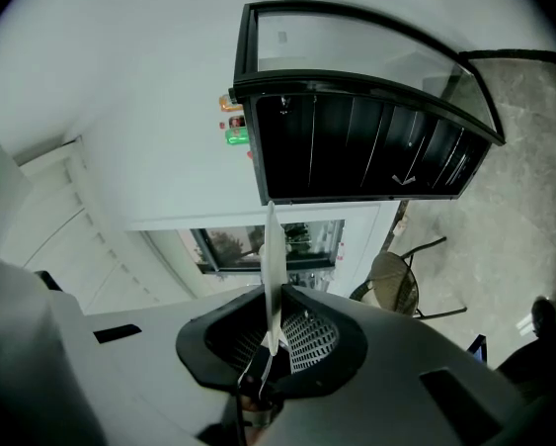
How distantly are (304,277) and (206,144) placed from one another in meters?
2.030

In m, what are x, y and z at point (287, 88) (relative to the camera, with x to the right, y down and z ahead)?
(0.021, -0.267, 0.232)

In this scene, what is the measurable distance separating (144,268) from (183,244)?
71.0cm

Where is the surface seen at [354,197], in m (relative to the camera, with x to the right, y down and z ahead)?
(0.276, -0.090, 0.502)

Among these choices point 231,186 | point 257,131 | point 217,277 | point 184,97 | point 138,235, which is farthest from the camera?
point 217,277

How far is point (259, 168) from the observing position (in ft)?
1.373

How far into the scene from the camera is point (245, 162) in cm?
73.3

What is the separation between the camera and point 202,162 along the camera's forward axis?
0.723 m

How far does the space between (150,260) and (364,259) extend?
2441 millimetres

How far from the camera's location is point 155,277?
5.372 ft

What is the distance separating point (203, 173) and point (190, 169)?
0.088 metres

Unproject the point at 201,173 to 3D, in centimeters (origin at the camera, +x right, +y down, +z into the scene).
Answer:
(-43.7, -28.0, 76.7)

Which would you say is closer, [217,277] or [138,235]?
[138,235]

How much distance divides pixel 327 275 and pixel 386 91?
1.807 metres

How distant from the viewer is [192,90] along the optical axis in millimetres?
478

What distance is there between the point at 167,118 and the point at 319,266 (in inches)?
75.70

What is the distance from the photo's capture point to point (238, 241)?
5.314ft

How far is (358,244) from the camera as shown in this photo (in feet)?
3.787

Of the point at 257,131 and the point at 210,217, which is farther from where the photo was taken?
the point at 210,217

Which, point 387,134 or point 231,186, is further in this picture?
point 231,186

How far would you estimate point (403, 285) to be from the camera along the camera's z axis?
51.0 centimetres

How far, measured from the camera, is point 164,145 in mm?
642

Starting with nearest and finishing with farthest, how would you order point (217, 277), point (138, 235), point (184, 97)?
1. point (184, 97)
2. point (138, 235)
3. point (217, 277)
